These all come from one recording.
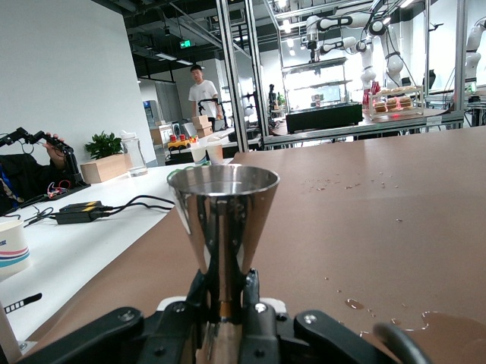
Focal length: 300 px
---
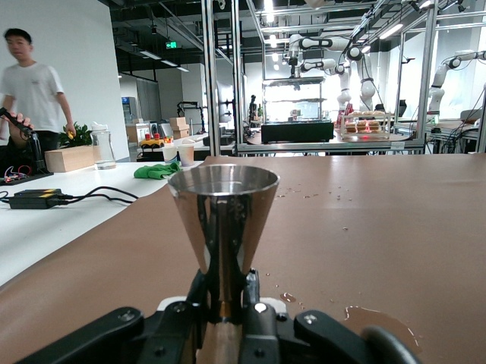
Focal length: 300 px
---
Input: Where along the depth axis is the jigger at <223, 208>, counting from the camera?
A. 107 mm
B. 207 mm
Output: A.
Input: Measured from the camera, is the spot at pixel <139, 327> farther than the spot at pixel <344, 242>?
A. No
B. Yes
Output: A.
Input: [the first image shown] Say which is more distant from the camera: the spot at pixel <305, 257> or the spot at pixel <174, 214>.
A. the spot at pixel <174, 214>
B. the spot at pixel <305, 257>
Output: A.
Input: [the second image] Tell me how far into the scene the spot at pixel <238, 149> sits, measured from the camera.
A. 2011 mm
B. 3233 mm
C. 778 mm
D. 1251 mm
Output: A.
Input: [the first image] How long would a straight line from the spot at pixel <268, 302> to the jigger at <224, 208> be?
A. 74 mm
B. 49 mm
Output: B.
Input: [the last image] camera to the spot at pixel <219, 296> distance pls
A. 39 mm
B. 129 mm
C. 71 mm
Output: B.
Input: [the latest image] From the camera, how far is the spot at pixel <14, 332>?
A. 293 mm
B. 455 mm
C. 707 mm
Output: A.
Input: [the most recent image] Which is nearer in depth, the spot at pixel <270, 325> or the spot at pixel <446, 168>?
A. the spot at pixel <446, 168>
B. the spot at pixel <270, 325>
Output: B.
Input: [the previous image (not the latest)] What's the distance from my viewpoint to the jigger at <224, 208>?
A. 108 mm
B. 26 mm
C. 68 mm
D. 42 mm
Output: A.
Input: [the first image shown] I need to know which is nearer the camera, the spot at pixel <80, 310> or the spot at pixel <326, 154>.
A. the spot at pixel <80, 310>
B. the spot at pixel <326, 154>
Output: A.
